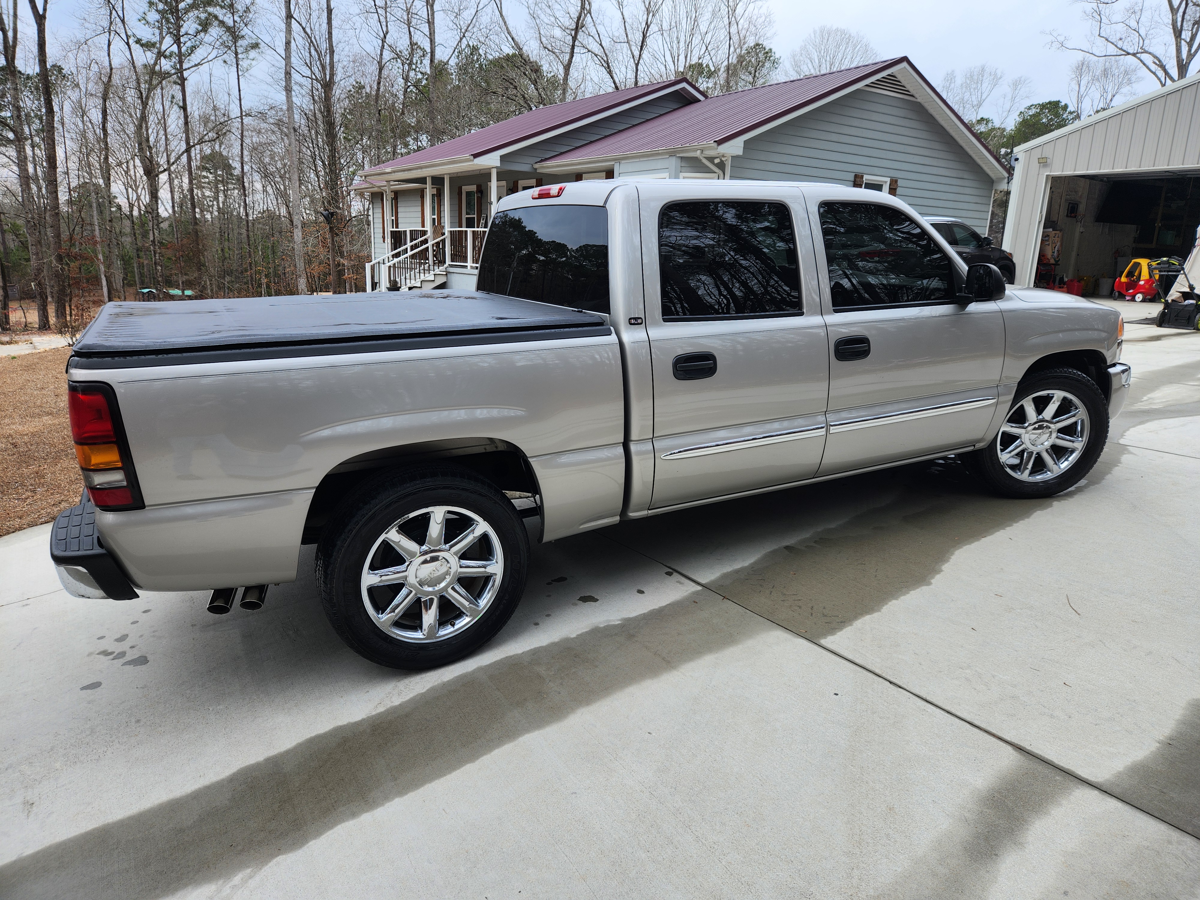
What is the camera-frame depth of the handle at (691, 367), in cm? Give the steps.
Edges: (672, 368), (716, 364)
Physical size across the view ≈ 18.0 cm
Size in the image = √((716 − 672)² + (368 − 364)²) = 44 px
Focal length ≈ 800 px
Distance from the camera = focal length × physical size / size in the image = 800 × 18.0 / 44 = 327.3 cm
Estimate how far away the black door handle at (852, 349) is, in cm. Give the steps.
Edges: (833, 350), (870, 346)
Physical size across the view ≈ 17.4 cm
Size in the image = √((870 − 833)² + (350 − 346)²) = 37 px
Distance from the camera = focal length × physical size / size in the image = 800 × 17.4 / 37 = 376.2 cm
